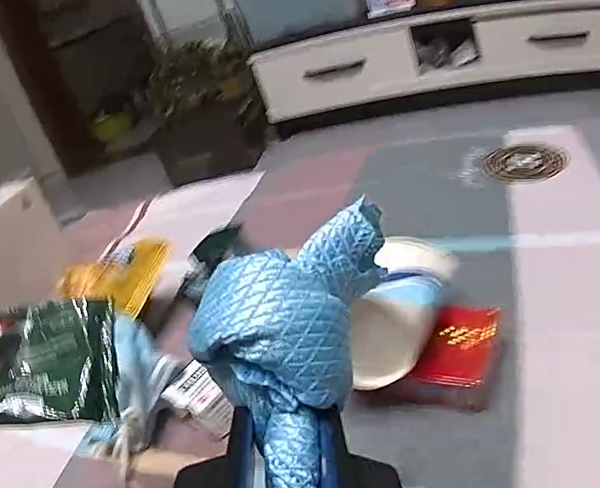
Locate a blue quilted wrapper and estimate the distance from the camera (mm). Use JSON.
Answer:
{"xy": [289, 303], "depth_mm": 114}

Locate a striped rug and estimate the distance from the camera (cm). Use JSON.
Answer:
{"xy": [584, 337], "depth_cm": 25.6}

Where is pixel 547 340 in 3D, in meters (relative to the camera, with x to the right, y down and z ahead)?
(0.143, 0.053, 0.265)

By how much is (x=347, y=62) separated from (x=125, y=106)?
6.596ft

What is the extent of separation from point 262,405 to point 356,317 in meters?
0.13

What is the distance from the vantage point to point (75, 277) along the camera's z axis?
1.205 feet

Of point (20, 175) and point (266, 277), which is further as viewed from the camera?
point (20, 175)

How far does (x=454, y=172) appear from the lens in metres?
0.47

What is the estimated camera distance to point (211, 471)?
89 mm

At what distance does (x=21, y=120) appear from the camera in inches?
104.89

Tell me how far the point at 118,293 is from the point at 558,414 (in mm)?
306

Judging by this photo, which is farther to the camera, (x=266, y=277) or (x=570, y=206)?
(x=570, y=206)

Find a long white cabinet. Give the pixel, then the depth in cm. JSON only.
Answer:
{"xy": [505, 45], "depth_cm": 161.5}

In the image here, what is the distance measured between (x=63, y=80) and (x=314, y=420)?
3277mm

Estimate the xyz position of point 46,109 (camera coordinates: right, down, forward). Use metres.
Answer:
(-1.504, -0.839, 2.715)

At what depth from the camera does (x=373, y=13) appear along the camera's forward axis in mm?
1731

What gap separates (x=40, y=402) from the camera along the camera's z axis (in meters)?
0.17

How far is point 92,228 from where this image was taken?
647mm

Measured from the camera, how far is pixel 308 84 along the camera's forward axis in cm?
186.9

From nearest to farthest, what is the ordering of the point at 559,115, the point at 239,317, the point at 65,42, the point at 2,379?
1. the point at 239,317
2. the point at 2,379
3. the point at 559,115
4. the point at 65,42
